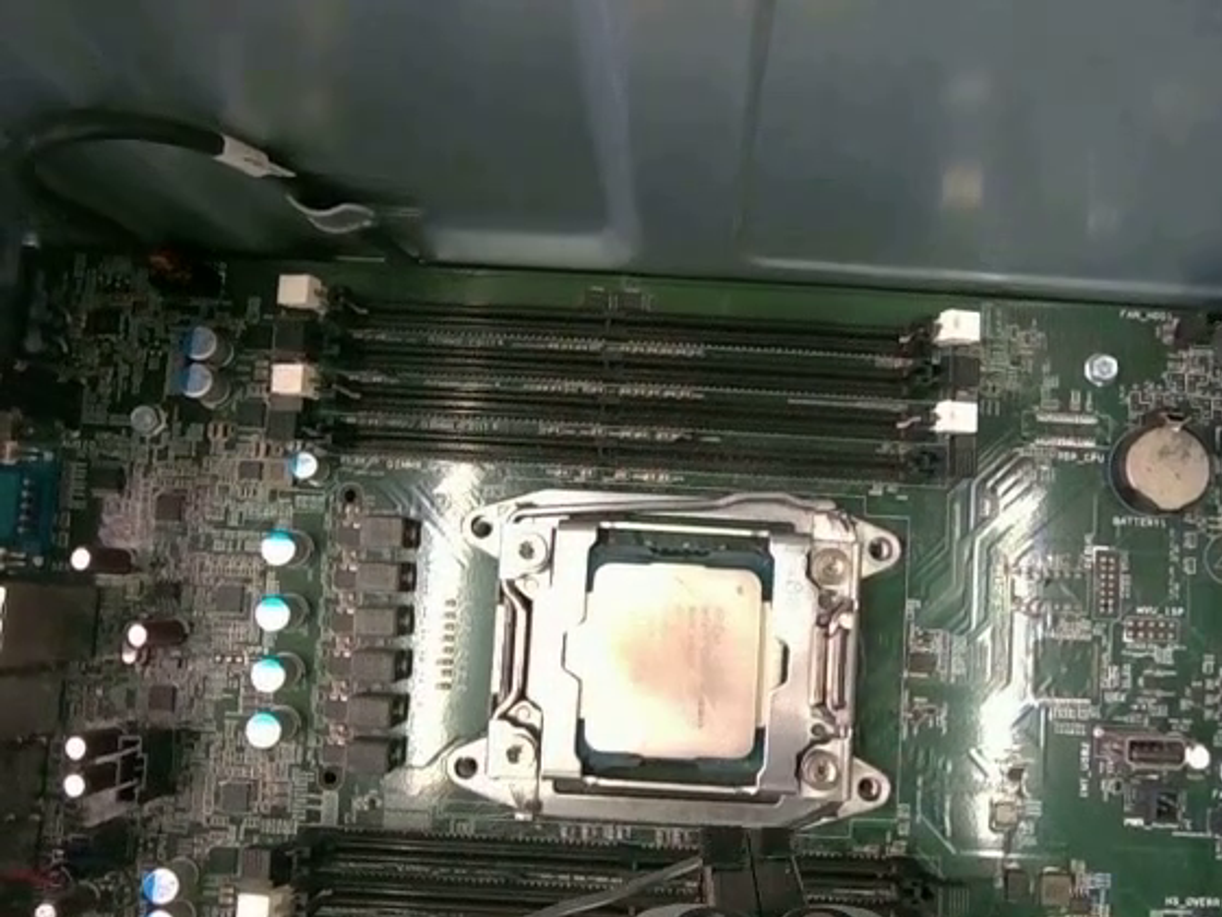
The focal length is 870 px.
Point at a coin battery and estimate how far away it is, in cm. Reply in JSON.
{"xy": [1164, 466], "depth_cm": 20.1}
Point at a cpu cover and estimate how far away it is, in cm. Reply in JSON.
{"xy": [526, 634], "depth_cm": 19.8}
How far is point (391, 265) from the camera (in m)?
0.207
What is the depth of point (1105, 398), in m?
0.208
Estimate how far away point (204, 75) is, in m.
0.142
